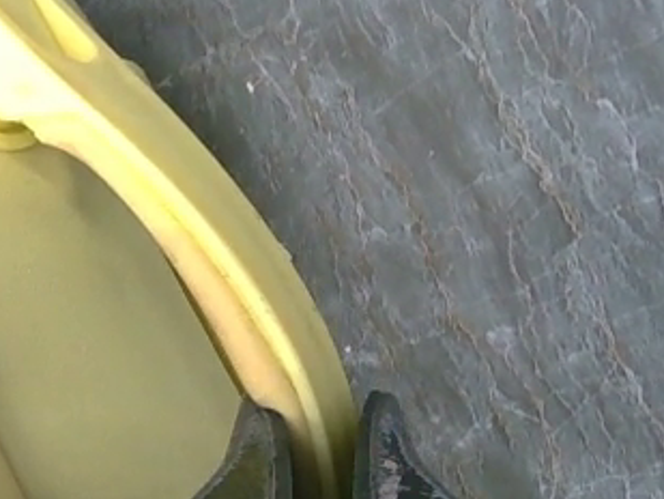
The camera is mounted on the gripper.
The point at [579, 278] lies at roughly 17 centimetres from the camera.
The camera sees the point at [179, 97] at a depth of 23 centimetres.
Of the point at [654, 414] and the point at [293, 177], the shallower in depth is the point at [654, 414].
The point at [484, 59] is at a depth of 18 centimetres.
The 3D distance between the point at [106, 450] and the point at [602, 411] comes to 10 centimetres.
